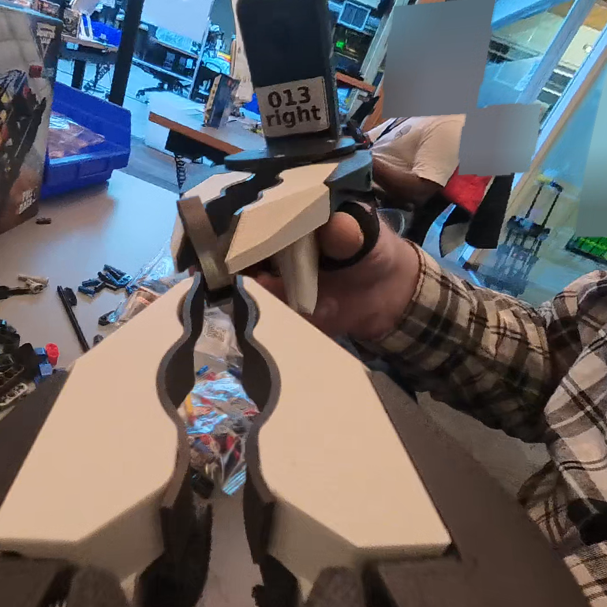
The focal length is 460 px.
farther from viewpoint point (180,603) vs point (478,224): Point (478,224)
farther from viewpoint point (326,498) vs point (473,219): Point (473,219)
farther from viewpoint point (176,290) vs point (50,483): Point (176,290)
